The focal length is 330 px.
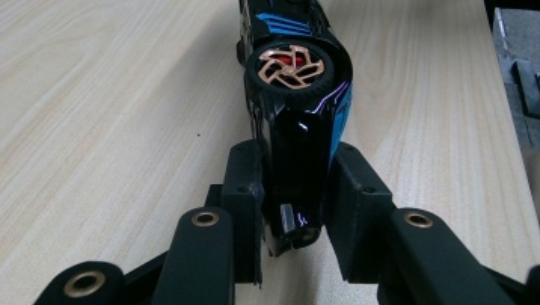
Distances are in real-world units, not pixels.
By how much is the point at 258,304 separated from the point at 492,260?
0.086m

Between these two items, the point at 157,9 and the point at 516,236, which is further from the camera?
the point at 157,9

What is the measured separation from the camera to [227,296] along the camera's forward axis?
1.99 inches

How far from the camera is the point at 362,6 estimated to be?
223 millimetres

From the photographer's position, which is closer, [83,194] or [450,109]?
[83,194]

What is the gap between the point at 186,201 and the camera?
0.130m

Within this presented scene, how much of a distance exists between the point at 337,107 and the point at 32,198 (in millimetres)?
127

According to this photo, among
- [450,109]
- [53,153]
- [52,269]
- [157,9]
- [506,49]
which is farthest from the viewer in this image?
[506,49]

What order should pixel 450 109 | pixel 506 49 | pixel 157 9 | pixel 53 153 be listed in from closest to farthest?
pixel 53 153, pixel 450 109, pixel 157 9, pixel 506 49

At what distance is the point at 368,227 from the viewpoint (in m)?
0.074

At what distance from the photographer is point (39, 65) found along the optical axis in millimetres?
173

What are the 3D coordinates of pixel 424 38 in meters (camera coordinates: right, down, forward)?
(0.097, -0.071, 0.205)

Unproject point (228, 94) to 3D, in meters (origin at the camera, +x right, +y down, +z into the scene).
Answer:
(-0.021, -0.030, 0.167)

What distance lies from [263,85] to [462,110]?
14.2cm

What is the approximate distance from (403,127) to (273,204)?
0.340 feet

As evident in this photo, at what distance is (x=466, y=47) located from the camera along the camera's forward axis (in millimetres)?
201

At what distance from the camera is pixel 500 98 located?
175mm

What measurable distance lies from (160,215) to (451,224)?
114 millimetres

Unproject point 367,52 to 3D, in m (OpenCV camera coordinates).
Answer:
(0.058, -0.060, 0.194)

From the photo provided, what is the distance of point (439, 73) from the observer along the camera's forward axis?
18.5cm

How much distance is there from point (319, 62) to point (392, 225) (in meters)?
0.038

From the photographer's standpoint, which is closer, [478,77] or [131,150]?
[131,150]

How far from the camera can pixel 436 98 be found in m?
0.173
